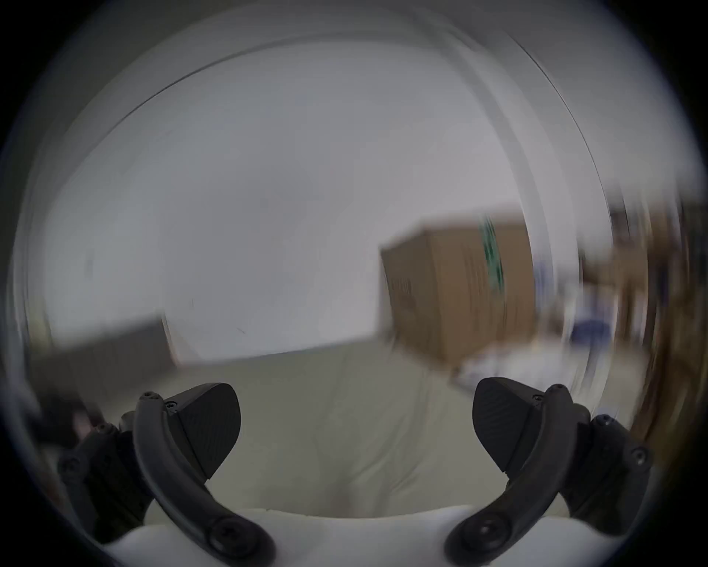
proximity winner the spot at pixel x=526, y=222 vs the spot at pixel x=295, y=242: the spot at pixel x=295, y=242
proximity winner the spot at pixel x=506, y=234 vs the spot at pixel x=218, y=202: the spot at pixel x=506, y=234
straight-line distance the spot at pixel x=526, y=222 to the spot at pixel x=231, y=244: 91.2 inches
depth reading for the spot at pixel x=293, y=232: 46.2 inches
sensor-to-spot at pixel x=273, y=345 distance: 46.2 inches
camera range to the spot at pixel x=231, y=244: 44.3 inches
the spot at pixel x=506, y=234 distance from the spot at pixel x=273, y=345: 52.2 inches
